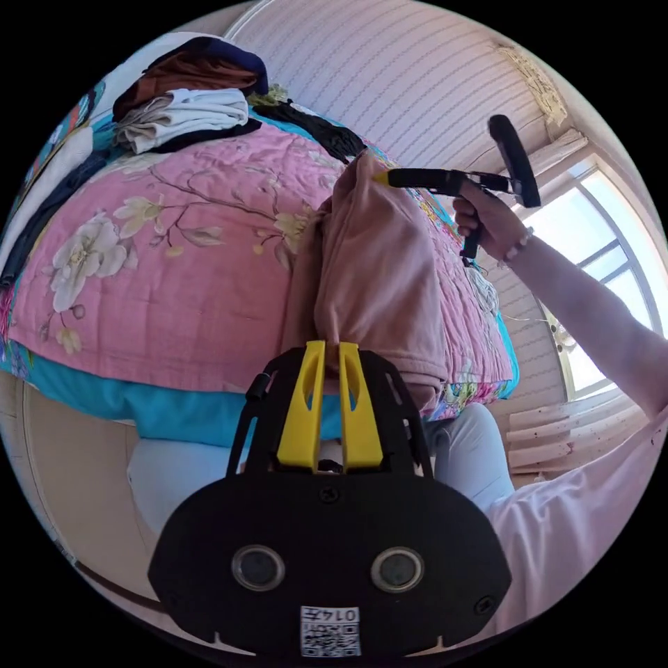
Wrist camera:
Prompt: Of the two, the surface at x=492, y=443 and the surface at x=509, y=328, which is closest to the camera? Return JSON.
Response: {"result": "surface at x=492, y=443"}

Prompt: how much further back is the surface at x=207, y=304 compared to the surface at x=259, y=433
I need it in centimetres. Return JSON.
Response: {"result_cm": 10}

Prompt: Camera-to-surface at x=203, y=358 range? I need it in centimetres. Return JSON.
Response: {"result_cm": 16}

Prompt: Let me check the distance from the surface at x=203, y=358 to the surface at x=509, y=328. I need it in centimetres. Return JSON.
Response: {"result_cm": 211}

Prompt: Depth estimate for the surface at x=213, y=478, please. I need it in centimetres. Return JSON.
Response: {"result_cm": 15}

